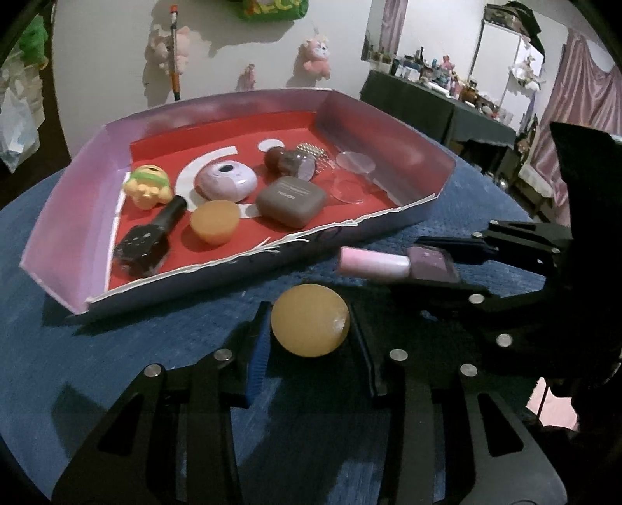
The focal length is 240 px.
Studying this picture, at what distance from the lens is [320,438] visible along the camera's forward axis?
0.093m

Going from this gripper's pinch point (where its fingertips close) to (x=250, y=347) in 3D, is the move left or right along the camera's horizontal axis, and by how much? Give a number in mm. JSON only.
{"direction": "left", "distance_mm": 22}

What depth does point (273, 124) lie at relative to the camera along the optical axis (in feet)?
0.947

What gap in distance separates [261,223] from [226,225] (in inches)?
1.36

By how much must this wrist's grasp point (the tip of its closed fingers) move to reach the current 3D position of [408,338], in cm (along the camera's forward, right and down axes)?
(0.5, 6.4, 2.2)

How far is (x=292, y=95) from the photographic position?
274mm

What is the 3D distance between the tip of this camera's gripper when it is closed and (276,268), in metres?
0.042

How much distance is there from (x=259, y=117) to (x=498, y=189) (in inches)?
15.97

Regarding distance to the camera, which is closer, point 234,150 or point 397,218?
point 397,218

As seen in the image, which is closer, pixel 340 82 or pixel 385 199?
pixel 385 199

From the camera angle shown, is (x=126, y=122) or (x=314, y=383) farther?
(x=126, y=122)

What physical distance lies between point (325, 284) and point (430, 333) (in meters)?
0.079

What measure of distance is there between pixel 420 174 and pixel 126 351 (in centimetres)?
28.0

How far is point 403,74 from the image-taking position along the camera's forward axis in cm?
118.1

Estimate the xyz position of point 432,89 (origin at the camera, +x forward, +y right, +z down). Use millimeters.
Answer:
(1139, 795, -1021)

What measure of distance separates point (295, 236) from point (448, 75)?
2001mm

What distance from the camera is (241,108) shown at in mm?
258

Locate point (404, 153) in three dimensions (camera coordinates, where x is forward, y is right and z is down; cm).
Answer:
(22.2, 9.9, -9.8)

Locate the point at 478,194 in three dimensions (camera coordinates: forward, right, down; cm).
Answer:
(28.2, 24.9, -7.8)

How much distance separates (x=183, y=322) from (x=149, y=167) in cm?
14.7

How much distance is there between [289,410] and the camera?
0.334 feet

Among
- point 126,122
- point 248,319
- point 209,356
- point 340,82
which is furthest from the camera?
point 340,82

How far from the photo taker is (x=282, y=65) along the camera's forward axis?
1.009m

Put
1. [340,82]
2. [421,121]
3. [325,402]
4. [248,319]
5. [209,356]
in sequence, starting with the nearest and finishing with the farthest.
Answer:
[209,356] < [325,402] < [248,319] < [421,121] < [340,82]

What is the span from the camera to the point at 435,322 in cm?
14.4

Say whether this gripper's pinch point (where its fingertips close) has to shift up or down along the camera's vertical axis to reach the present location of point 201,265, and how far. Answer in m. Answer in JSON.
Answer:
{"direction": "up", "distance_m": 0.026}

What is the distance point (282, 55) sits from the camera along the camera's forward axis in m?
0.964
